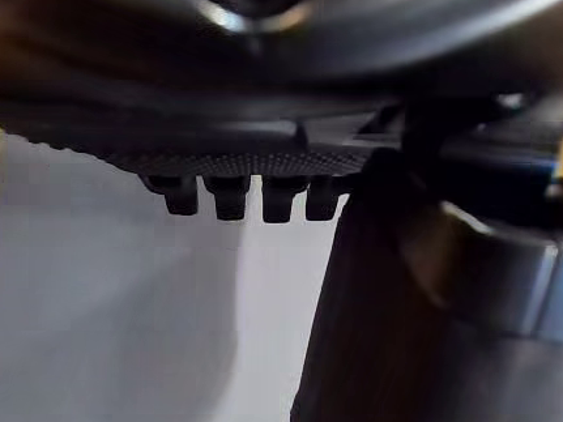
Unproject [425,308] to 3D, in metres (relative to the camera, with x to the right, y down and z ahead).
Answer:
(0.019, 0.013, 0.052)

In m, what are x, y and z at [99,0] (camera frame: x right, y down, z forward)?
(-0.020, -0.022, 0.043)

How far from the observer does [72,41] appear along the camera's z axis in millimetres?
45

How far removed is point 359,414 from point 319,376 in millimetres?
12

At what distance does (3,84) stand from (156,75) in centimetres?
2.1

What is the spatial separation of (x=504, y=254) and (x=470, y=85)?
0.84 inches

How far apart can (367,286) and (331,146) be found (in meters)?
0.024

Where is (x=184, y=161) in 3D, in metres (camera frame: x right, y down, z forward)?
(-0.019, -0.009, 0.075)

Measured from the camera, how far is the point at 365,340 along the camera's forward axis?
2.39 inches

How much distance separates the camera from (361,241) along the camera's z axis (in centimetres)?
6.5

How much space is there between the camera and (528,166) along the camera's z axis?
61 mm

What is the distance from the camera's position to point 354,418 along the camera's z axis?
61mm

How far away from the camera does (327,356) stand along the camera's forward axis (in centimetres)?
6.9

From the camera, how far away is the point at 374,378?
0.191 ft

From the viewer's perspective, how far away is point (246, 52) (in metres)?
0.047

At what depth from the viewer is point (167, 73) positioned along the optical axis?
0.157 ft
